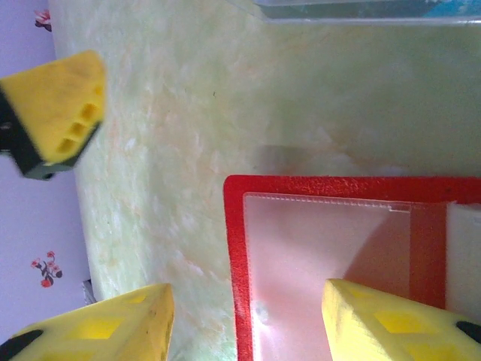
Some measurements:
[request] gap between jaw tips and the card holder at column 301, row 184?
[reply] about 3.9cm
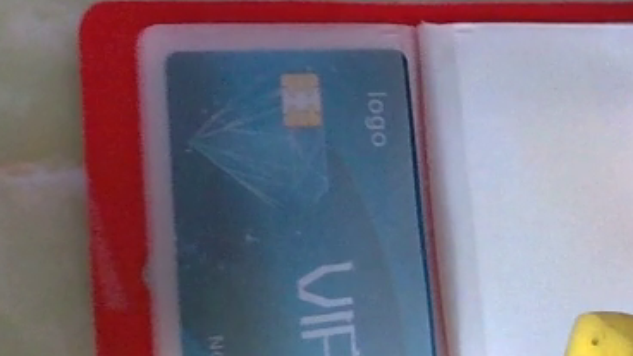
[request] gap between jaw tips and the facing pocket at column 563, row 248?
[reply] about 9.5cm
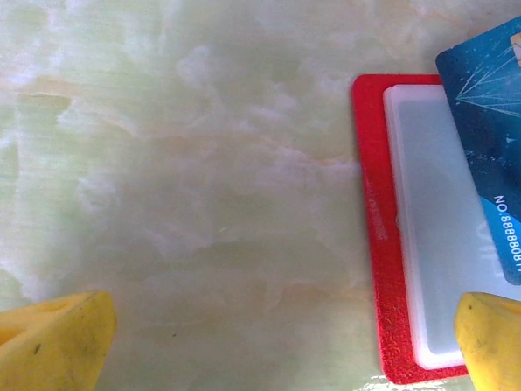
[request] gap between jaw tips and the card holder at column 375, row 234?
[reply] about 3.9cm
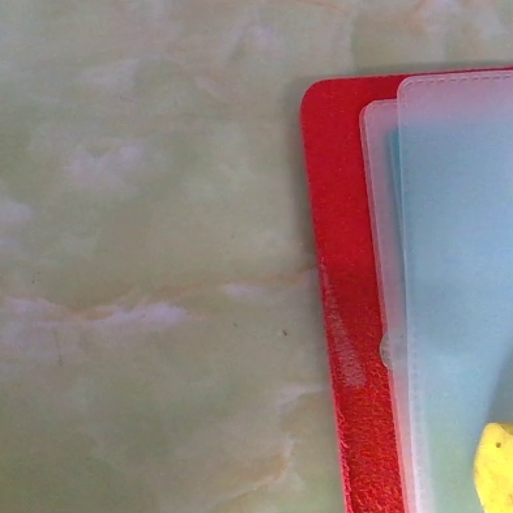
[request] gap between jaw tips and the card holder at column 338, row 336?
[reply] about 2.8cm
